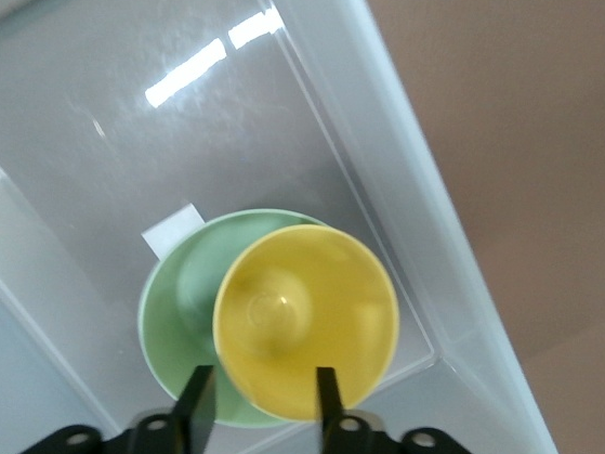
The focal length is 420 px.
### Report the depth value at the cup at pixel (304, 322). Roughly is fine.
Around 9 in

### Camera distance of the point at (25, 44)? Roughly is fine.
Around 8 in

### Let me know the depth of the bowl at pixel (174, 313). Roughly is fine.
Around 9 in

